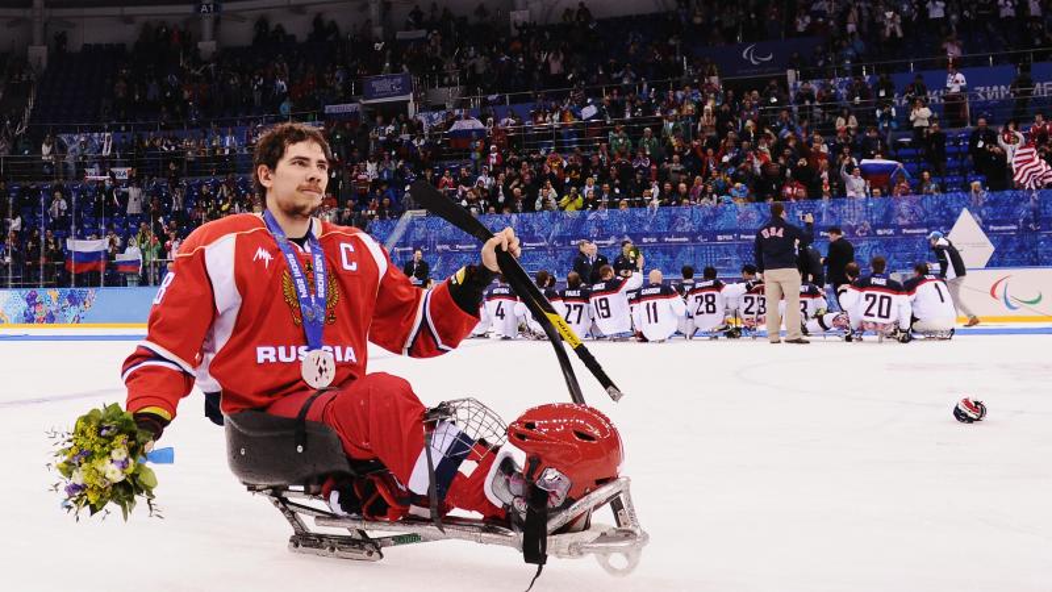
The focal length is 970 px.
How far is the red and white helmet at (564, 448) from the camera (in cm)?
201.4
